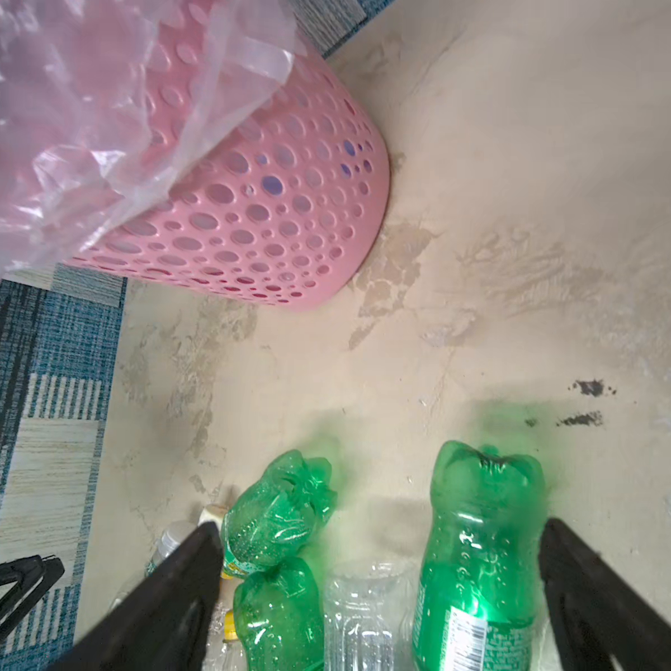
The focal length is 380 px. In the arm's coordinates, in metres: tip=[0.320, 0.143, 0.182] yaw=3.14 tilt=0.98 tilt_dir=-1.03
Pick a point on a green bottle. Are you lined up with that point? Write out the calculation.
Green bottle: pixel (480, 588)
Going straight down, the gripper lands at: (526, 507)
Error right in the image: about -0.023 m
Error up in the image: about -0.033 m
Image right, in the arm's axes = (cos(yaw), sin(yaw)) = (cos(3.14), sin(3.14)) = (-1.000, 0.002)
Image up, in the arm's axes = (-sin(yaw), cos(yaw)) = (-0.002, -1.000)
Move = error right * image right + error up * image up = -0.023 * (-1.000, 0.002) + (-0.033) * (-0.002, -1.000) = (0.023, 0.033) m
Target = tip + move = (0.320, 0.143) + (0.023, 0.033) = (0.343, 0.176) m
Distance to move = sqrt(0.023^2 + 0.033^2) = 0.040 m
Lined up (within 0.02 m)? 0.040 >= 0.02, so no
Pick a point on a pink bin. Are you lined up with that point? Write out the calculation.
Pink bin: pixel (264, 229)
Going straight down, the gripper lands at: (526, 507)
Error right in the image: about -0.131 m
Error up in the image: about 0.164 m
Image right, in the arm's axes = (cos(yaw), sin(yaw)) = (cos(3.14), sin(3.14)) = (-1.000, 0.002)
Image up, in the arm's axes = (-sin(yaw), cos(yaw)) = (-0.002, -1.000)
Move = error right * image right + error up * image up = -0.131 * (-1.000, 0.002) + 0.164 * (-0.002, -1.000) = (0.131, -0.164) m
Target = tip + move = (0.320, 0.143) + (0.131, -0.164) = (0.451, -0.021) m
Distance to move = sqrt(0.131^2 + (-0.164)^2) = 0.210 m
Lined up (within 0.02 m)? 0.210 >= 0.02, so no
